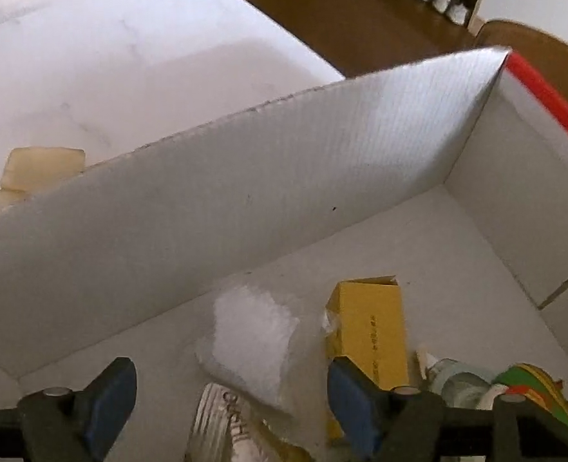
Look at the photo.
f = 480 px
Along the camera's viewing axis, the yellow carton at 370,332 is twenty centimetres out.
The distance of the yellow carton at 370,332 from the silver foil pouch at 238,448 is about eight centimetres.
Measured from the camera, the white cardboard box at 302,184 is twenty-one centimetres away.
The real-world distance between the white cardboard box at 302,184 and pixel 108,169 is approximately nine centimetres.
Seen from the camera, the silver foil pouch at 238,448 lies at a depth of sixteen centimetres.
